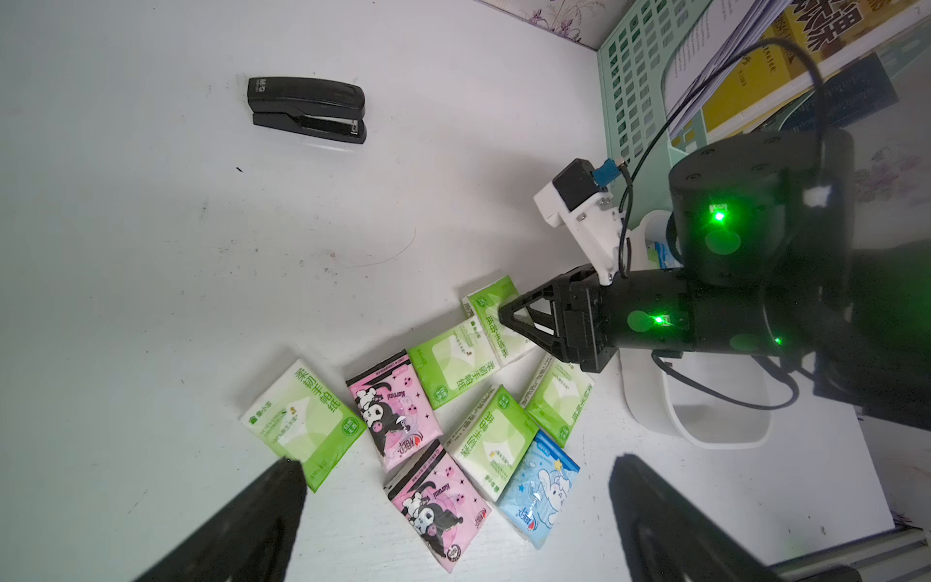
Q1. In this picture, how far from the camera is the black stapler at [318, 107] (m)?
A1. 0.305 m

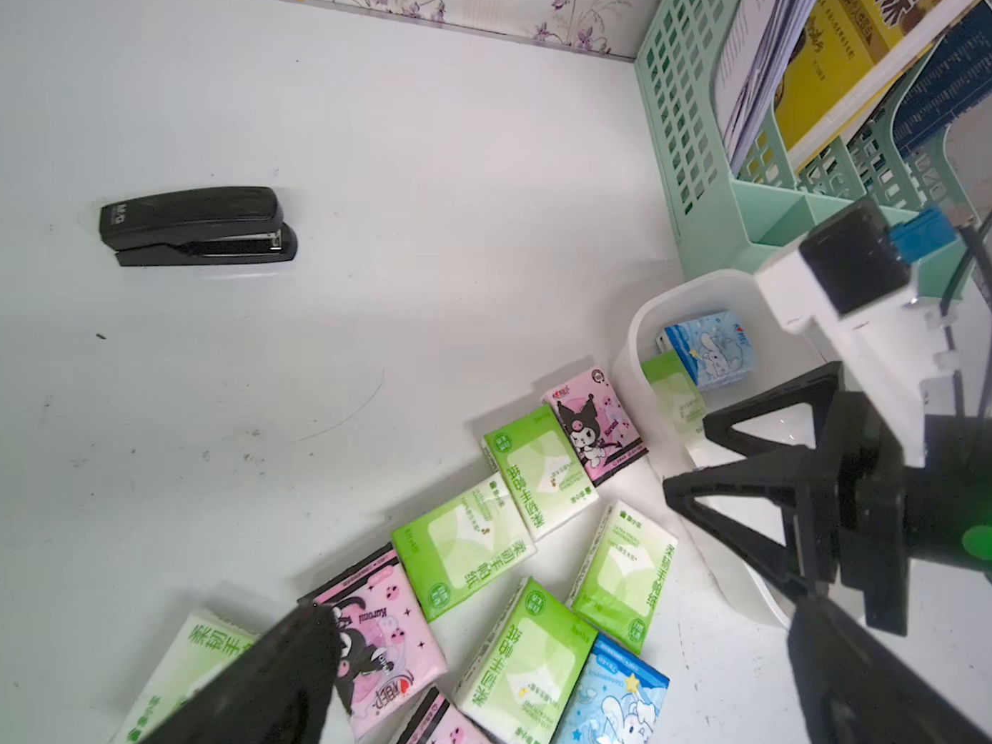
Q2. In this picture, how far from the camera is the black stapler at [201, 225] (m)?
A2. 0.312 m

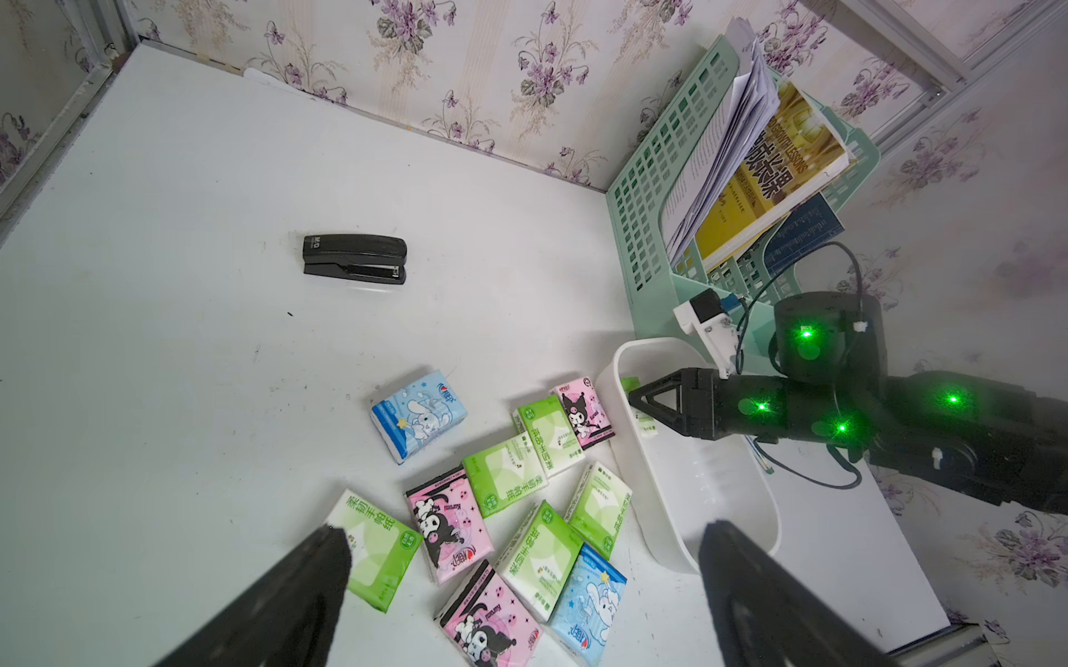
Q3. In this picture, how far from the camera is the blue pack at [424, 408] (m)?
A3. 0.359 m

